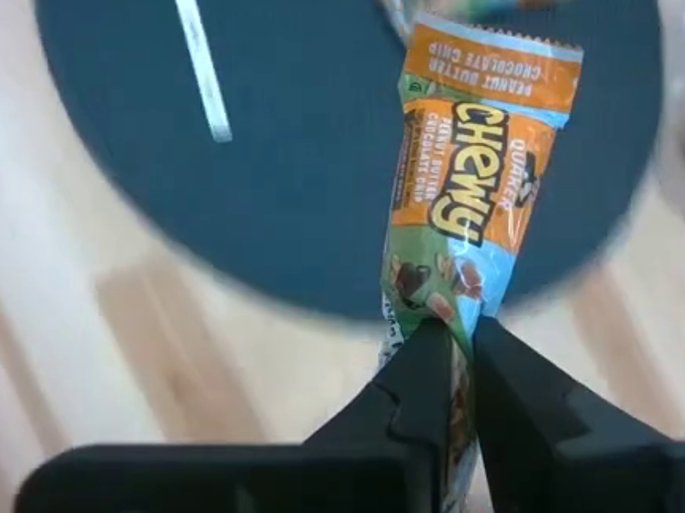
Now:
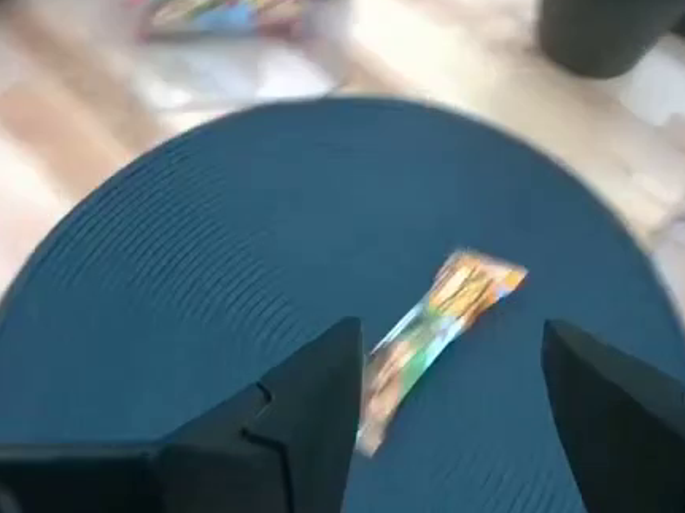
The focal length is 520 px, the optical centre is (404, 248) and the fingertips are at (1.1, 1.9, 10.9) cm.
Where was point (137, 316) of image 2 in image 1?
out of view
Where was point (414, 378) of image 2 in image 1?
[476, 8]
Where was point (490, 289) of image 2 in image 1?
out of view
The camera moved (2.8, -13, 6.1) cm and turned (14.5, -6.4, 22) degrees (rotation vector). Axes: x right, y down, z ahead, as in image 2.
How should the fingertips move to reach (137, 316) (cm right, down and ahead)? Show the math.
In image 1: out of view, so can't triangulate
Depth by eye ≈ 27.4 cm
Right of the camera = (x - centre x) · depth / focal length = (137 - 404) · 27.4 / 520 = -14.1 cm
Down from the camera = (y - centre y) · depth / focal length = (316 - 248) · 27.4 / 520 = 3.6 cm
Offset = (right, down, depth) - fingertips = (-14.1, 3.6, 27.4) - (1.1, 1.9, 10.9) = (-15.2, 1.7, 16.5) cm
Between the fingers? no
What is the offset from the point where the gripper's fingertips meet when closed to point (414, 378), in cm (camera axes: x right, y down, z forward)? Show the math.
In image 1: (476, 8)
Lens distortion: small
With the camera's turn undone = (476, 8) rotated by (-14.5, 6.4, -22) degrees = (461, 130)
Parallax in y = 130 - 378 = -248 px
Pixels from centre = 130 - 248 = -118 px
Depth = (focal length · move down - pixels from centre · move ahead) / parallax = (520 · (-13) - (-118) · 6.1) / (-248) = (-6760 - (-719.8)) / (-248) = -6040.2 / (-248) = 24.4 cm
Right of the camera = (x - centre x) · depth / focal length = (414 - 404) · 24.4 / 520 = 0.5 cm
Down from the camera = (y - centre y) · depth / focal length = (378 - 248) · 24.4 / 520 = 6.1 cm
Offset = (right, down, depth) - fingertips = (0.5, 6.1, 24.4) - (1.1, 1.9, 10.9) = (-0.6, 4.2, 13.5) cm
Between the fingers? no
